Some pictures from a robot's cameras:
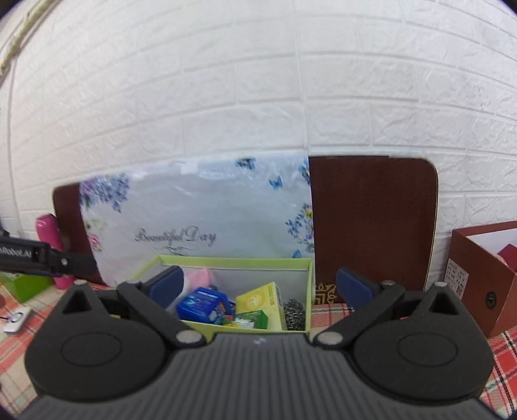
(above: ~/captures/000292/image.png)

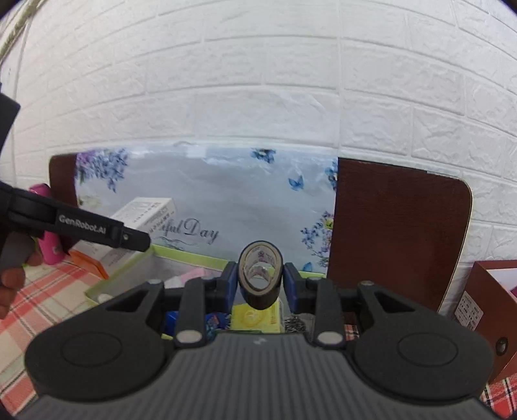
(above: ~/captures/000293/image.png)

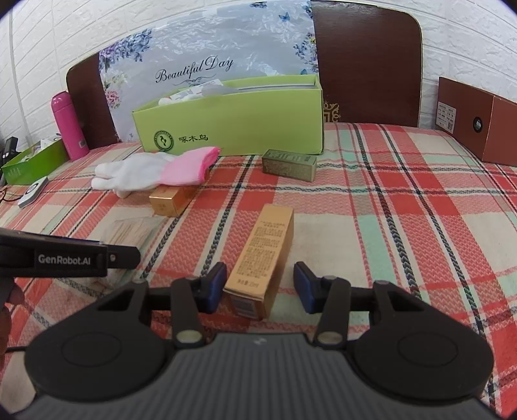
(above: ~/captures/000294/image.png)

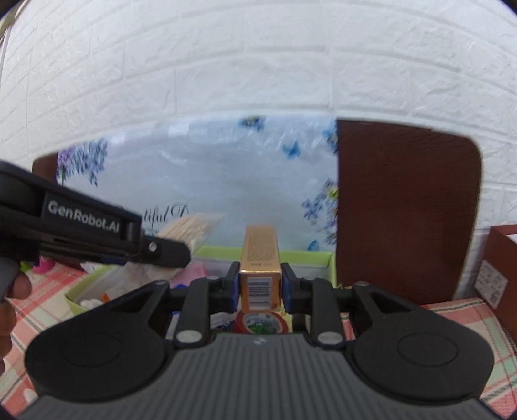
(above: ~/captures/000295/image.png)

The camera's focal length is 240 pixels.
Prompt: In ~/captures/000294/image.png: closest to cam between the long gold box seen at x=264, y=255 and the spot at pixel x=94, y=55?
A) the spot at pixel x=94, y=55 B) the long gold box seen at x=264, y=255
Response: B

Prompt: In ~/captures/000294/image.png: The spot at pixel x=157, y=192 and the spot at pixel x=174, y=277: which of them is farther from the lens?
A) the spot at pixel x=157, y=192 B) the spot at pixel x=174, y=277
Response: A

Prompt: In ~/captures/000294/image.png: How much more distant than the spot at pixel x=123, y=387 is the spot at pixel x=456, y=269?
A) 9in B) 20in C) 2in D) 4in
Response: D

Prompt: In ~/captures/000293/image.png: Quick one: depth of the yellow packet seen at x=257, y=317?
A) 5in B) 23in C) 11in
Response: C

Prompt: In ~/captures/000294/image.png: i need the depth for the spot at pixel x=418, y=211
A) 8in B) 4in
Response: A

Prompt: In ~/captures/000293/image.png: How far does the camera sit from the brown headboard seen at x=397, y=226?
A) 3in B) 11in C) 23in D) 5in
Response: B

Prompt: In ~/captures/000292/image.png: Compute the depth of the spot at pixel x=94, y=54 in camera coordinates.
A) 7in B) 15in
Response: B

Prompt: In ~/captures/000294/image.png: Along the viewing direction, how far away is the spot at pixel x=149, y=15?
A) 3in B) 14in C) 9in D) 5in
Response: B

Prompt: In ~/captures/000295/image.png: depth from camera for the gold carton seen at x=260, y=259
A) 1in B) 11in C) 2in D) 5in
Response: D

